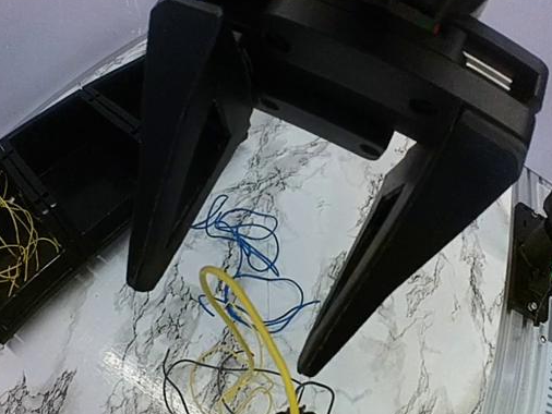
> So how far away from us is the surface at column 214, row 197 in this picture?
422 millimetres
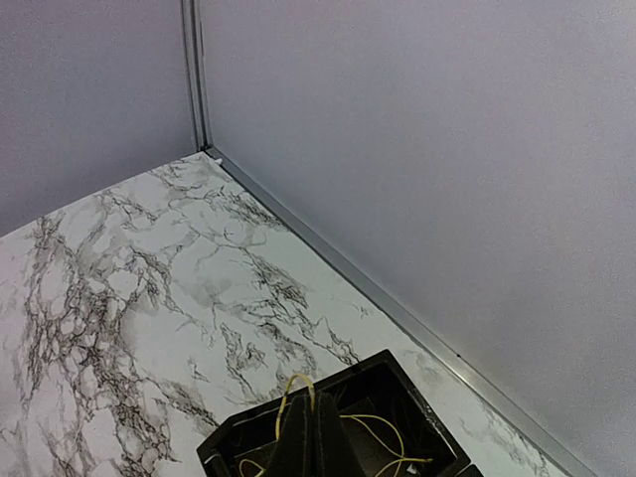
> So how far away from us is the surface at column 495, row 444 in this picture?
268 millimetres
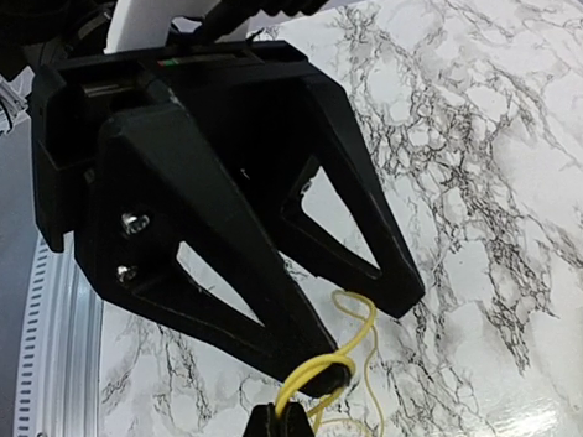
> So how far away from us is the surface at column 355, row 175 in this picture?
129 millimetres
